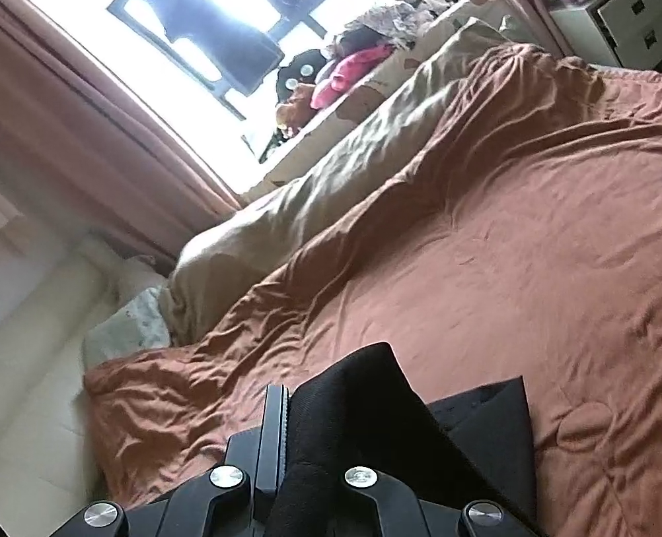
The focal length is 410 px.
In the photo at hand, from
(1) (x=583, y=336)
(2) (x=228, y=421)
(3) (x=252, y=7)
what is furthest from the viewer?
(3) (x=252, y=7)

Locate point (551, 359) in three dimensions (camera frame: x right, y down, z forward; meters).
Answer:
(0.197, 0.076, 0.319)

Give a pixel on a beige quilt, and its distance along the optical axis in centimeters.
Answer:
(330, 177), 116.5 centimeters

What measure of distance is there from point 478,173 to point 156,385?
101.3 cm

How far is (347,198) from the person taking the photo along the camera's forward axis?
1.090 m

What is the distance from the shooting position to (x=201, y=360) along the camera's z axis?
1.097m

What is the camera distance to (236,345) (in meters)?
1.042

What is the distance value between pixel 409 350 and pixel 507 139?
1.403ft

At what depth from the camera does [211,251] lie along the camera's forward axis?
1329 millimetres

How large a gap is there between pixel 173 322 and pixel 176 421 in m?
0.478

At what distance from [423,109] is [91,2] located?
2099 mm

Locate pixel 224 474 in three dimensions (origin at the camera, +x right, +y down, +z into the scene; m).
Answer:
(-0.023, 0.046, 0.081)

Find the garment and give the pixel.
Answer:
(362, 409)

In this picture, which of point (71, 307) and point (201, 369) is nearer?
point (201, 369)

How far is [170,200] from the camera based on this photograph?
1785mm

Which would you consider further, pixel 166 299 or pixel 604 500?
pixel 166 299

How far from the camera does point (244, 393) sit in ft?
2.759

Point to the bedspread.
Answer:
(560, 277)

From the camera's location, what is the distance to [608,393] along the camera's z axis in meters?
0.246

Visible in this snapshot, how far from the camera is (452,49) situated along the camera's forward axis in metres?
0.951
